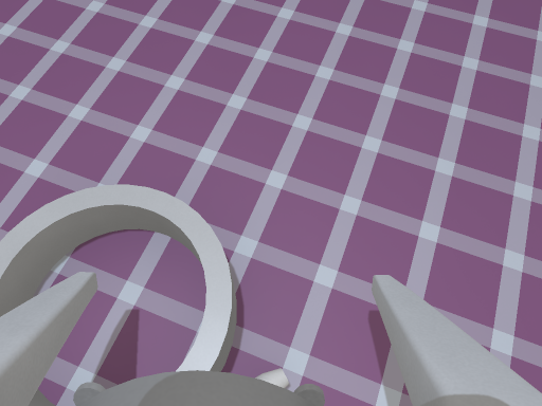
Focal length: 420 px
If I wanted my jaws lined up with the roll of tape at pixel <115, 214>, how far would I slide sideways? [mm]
Centering the tool tip on the roll of tape at pixel <115, 214> calls for a sideways translation of 52 mm left.

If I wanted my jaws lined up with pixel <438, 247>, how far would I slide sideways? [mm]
Centering the tool tip on pixel <438, 247> calls for a sideways translation of 85 mm right.

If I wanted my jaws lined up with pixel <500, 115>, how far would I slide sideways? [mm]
Centering the tool tip on pixel <500, 115> calls for a sideways translation of 130 mm right.

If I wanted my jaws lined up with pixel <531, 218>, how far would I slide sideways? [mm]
Centering the tool tip on pixel <531, 218> calls for a sideways translation of 130 mm right.

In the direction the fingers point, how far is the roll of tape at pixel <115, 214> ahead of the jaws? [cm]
For the fingertips to be even with the roll of tape at pixel <115, 214>, the arm must advance 4.1 cm.

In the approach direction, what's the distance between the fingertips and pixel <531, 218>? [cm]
In the pointing direction, the distance still to close between the jaws and pixel <531, 218> is 5.5 cm.

